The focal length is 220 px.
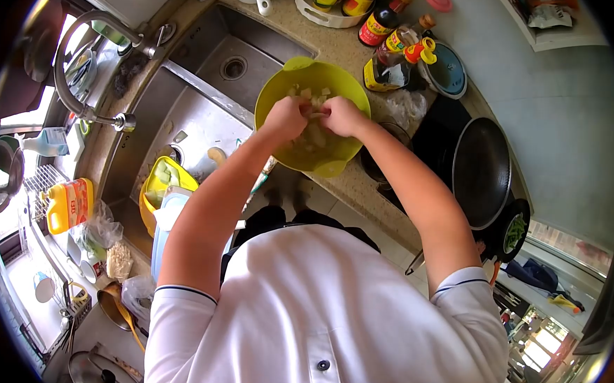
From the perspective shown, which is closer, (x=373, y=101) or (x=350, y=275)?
(x=350, y=275)

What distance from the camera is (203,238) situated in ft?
0.828

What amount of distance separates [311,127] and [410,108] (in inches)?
10.74

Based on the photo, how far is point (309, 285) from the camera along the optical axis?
0.861ft

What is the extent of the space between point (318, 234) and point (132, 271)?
0.677 metres

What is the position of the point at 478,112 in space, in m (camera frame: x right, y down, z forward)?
(0.601, -0.281, 0.538)

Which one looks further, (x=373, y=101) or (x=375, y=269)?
(x=373, y=101)

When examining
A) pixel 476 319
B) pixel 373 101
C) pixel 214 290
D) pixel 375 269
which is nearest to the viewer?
pixel 476 319

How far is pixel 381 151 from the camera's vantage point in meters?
0.341

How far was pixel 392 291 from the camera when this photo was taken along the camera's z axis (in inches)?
9.21

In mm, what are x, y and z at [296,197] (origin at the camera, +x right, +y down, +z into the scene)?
(-63, 37, 1299)

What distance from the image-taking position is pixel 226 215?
29.6cm

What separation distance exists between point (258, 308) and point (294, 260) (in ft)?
0.331

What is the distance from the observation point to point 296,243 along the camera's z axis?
0.351 meters

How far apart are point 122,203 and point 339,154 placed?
2.886ft

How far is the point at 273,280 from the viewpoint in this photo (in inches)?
10.90

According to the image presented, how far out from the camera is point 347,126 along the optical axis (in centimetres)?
38.0

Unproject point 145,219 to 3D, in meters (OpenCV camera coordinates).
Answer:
(-0.591, 0.101, 0.621)

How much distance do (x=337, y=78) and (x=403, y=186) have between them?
27.2 centimetres

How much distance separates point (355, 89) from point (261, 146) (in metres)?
0.241

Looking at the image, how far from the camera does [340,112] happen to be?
38.6cm

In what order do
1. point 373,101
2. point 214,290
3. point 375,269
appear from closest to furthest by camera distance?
1. point 214,290
2. point 375,269
3. point 373,101

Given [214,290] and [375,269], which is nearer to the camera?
[214,290]
